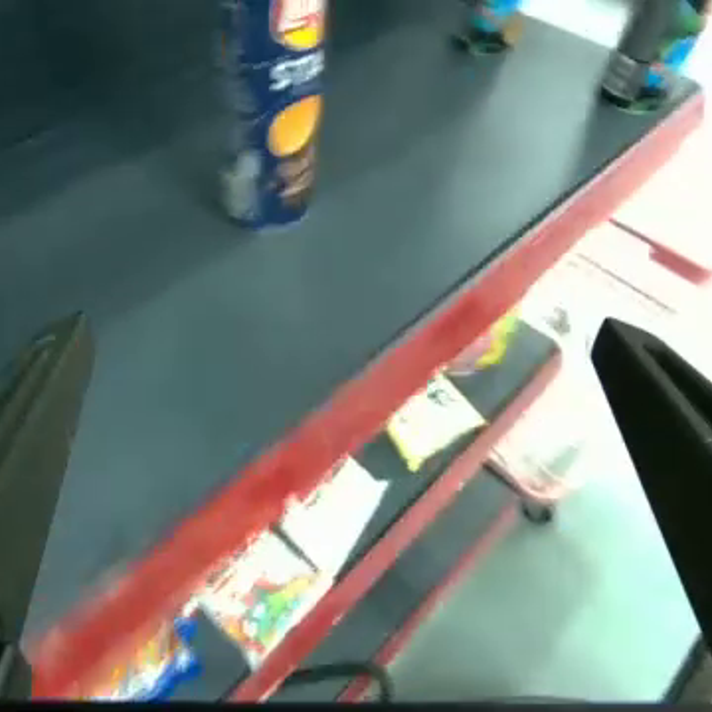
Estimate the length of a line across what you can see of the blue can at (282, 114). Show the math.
Actual span ≈ 5.7 cm
Opposite edges: (234, 114), (319, 114)
Span in the image = 319 - 234 = 85 px
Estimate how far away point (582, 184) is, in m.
0.54
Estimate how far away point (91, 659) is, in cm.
32.1
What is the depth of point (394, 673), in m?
1.16
